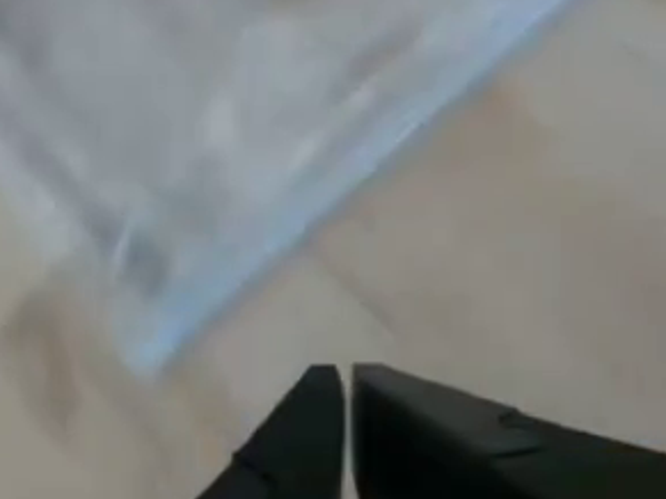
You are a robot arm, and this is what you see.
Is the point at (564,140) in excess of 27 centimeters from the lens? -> no
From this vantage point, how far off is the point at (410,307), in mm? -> ~161 millimeters
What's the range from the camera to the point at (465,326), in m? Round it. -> ~0.16 meters
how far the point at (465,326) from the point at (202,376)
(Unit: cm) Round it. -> ~6 centimeters
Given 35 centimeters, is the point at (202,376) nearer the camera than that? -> yes
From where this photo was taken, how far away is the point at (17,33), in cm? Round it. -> ~17 centimeters
